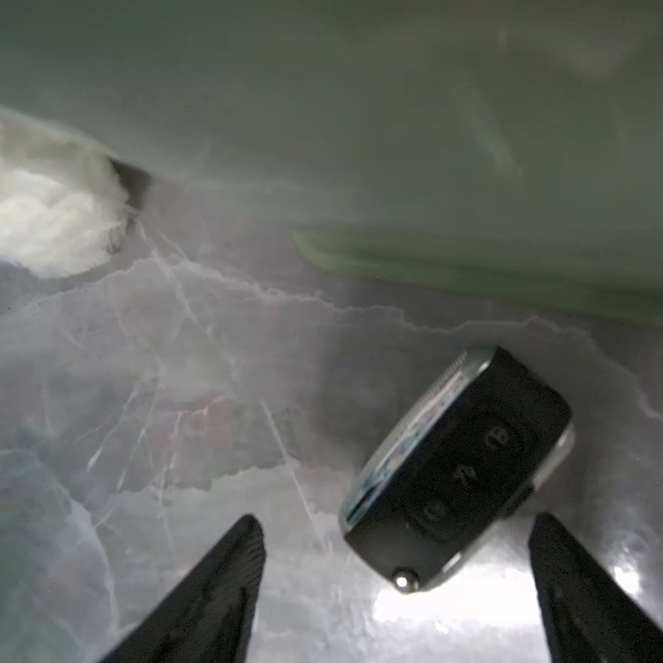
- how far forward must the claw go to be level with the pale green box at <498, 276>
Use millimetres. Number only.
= 33
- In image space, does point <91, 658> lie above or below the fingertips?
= Below.
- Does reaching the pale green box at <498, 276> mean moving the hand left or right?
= right
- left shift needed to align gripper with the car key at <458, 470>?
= Nope.
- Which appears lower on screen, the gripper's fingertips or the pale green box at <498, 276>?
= The gripper's fingertips.
